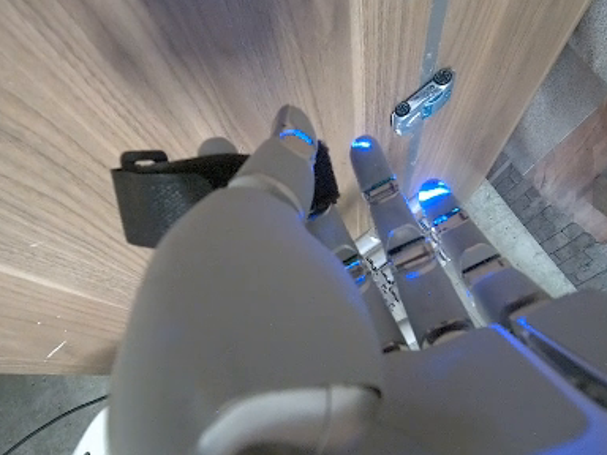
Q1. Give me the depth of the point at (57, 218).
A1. 22.2 centimeters

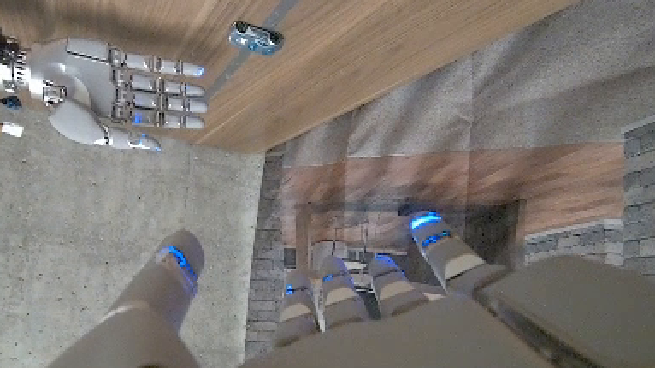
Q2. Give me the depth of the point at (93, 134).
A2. 39.2 centimeters

